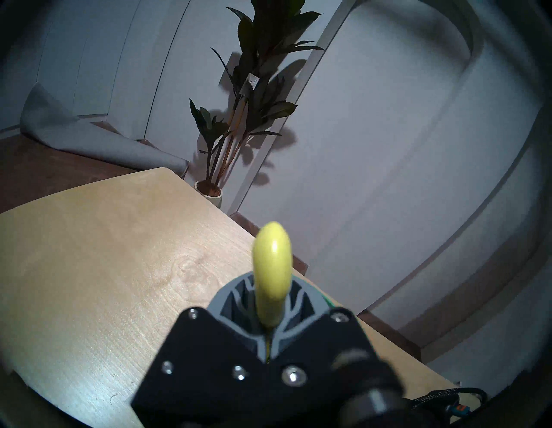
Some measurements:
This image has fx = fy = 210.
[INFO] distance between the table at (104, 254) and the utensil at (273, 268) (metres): 0.343
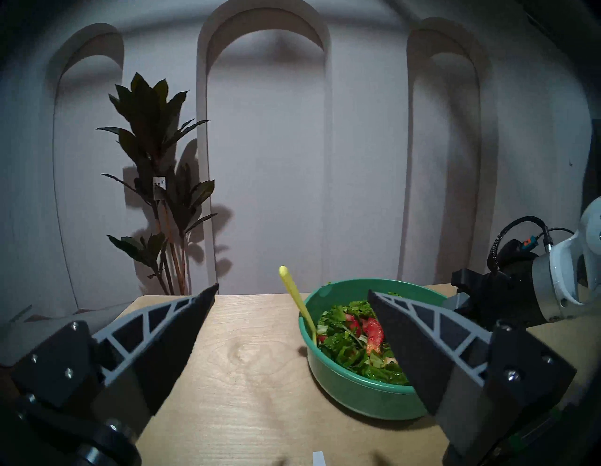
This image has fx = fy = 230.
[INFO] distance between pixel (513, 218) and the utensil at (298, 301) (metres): 2.171
